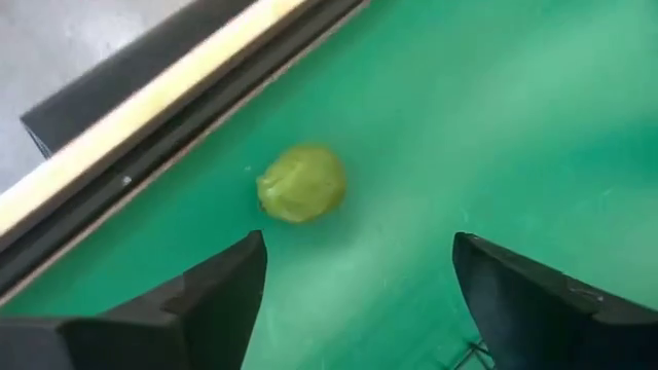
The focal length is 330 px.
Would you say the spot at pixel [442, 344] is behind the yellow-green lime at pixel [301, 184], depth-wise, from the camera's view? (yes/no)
Yes

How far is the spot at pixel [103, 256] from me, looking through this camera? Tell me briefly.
19.4 cm or so.

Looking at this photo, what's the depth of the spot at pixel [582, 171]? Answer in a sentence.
I'd estimate 27.4 cm.

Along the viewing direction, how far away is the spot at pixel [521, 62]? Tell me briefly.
26.5 cm.

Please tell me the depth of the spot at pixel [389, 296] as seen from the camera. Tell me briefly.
23.3 cm or so.

